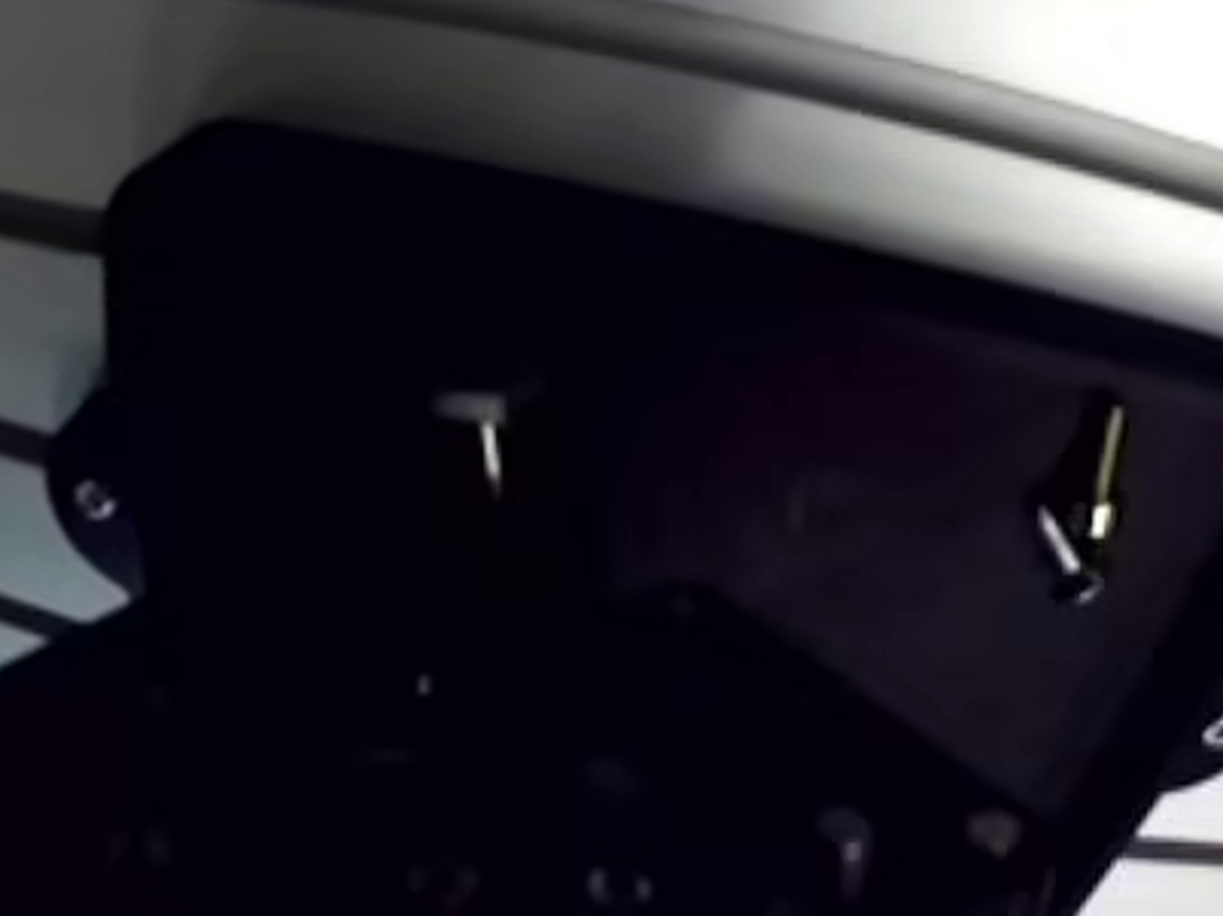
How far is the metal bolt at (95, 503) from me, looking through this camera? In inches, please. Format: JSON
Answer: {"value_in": 7.7}
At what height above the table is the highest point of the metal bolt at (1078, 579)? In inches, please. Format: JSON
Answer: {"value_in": 0.6}
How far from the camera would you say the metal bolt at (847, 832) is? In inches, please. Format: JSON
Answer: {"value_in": 3.8}
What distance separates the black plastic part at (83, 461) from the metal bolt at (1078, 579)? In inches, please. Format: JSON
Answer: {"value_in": 7.0}
